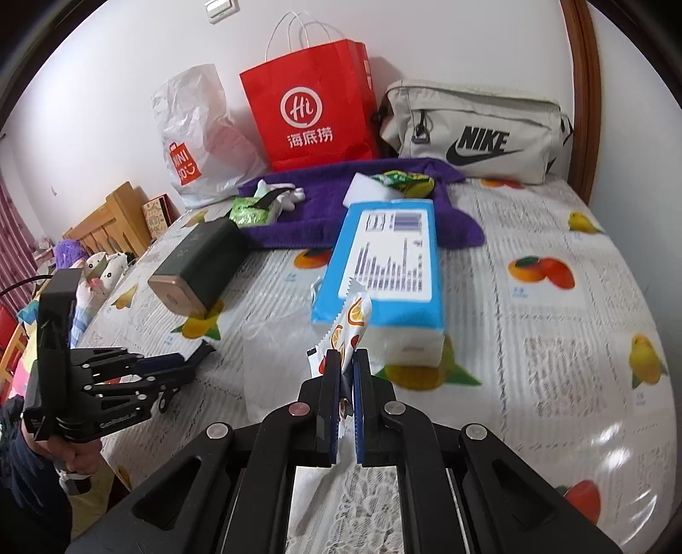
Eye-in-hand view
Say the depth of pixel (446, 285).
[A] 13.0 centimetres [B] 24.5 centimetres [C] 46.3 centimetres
B
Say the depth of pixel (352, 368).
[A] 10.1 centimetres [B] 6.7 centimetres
A
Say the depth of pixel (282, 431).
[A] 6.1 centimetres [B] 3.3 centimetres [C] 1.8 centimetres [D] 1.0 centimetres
A
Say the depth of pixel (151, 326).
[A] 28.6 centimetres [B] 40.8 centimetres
A
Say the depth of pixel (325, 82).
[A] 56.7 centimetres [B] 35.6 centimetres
B
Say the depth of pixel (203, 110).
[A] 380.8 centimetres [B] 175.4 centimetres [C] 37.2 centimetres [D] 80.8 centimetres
C
